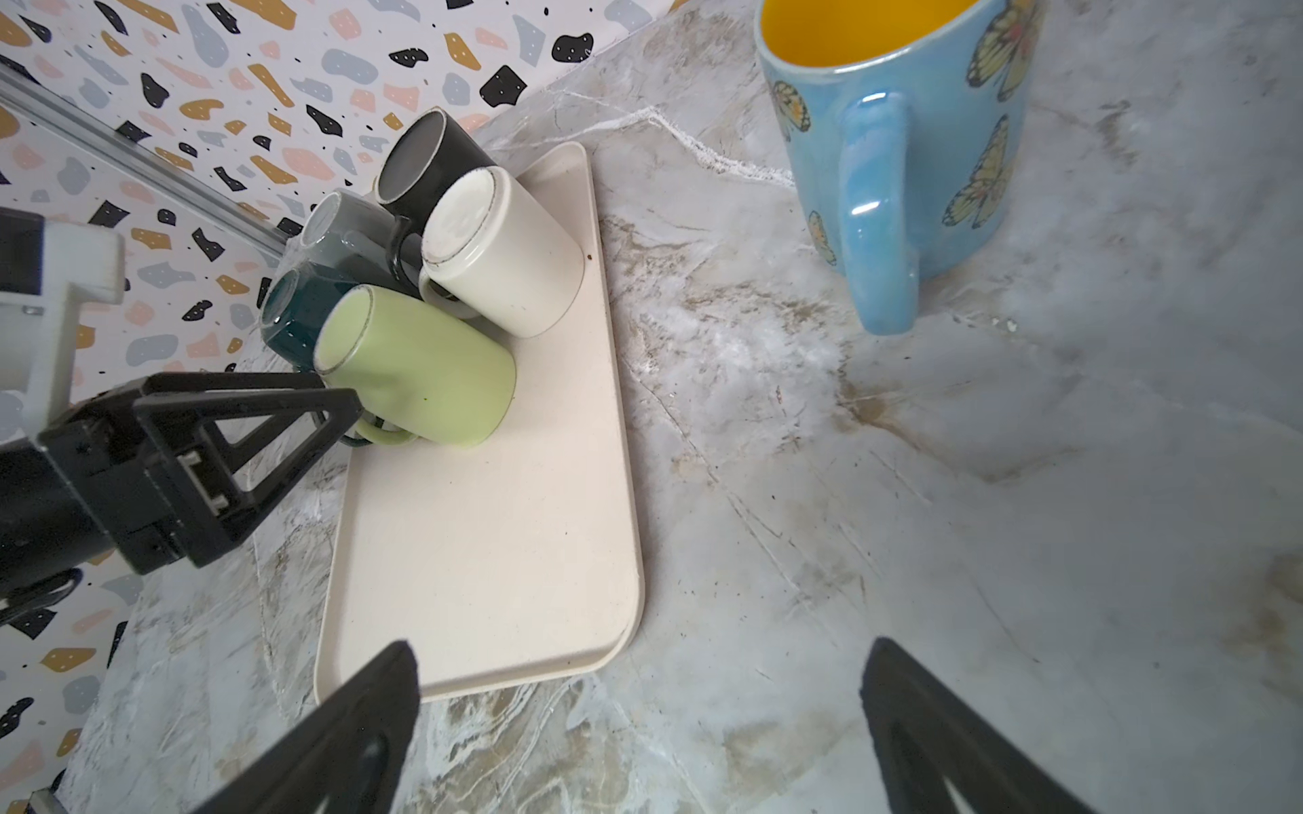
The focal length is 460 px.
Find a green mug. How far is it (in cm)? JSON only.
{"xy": [427, 371], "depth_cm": 28.4}
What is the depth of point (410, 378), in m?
0.28
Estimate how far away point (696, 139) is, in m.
0.33
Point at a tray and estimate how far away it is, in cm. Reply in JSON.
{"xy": [486, 544], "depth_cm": 29.8}
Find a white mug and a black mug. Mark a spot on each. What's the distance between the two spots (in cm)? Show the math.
White mug: pixel (499, 252), depth: about 28.4 cm
Black mug: pixel (436, 154), depth: about 31.3 cm
Offset across the image: about 8.9 cm
Depth offset = 31.3 - 28.4 = 2.9 cm
Total distance = sqrt(offset across the image^2 + depth offset^2) = sqrt(8.9^2 + 2.9^2) = 9.4 cm
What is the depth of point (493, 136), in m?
0.50
